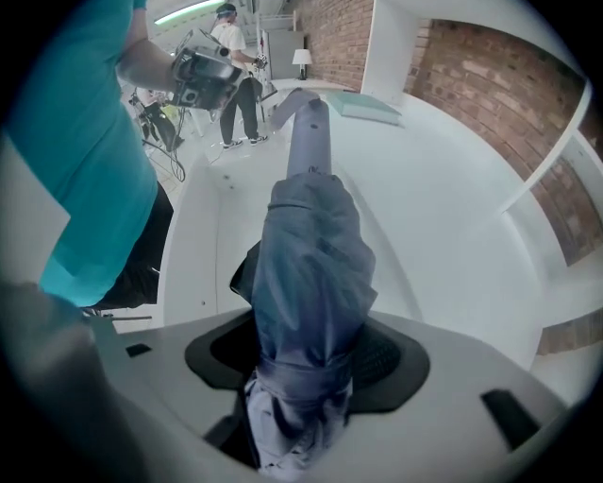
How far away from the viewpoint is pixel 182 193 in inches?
7.88

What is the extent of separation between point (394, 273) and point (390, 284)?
0.02m

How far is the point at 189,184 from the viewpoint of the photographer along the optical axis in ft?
0.70

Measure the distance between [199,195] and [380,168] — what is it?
340 mm

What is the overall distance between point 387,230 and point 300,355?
20.1 cm

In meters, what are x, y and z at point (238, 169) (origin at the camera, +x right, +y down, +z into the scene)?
(-0.144, -0.162, 0.289)

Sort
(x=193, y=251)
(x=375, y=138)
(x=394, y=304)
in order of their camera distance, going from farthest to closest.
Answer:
(x=375, y=138), (x=193, y=251), (x=394, y=304)

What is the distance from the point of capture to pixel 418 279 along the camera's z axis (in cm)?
17.0

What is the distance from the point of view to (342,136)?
24.3 cm

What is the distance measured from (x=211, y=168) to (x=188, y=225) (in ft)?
0.53

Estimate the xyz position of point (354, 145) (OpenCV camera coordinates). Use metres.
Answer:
(0.099, -0.183, 0.231)

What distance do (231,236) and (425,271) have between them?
1.151 ft

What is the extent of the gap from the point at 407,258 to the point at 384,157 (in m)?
0.18

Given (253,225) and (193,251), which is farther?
(253,225)

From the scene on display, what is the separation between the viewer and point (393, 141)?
9.42 inches

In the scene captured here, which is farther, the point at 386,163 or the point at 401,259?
the point at 386,163

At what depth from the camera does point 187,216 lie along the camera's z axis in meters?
0.20

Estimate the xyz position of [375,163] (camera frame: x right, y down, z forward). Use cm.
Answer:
(12.8, -13.7, 21.4)

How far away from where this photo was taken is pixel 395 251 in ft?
0.61

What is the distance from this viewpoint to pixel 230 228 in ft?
0.95

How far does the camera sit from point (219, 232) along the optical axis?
285mm

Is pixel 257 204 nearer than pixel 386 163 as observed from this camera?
No

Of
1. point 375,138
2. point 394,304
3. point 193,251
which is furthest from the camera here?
point 375,138
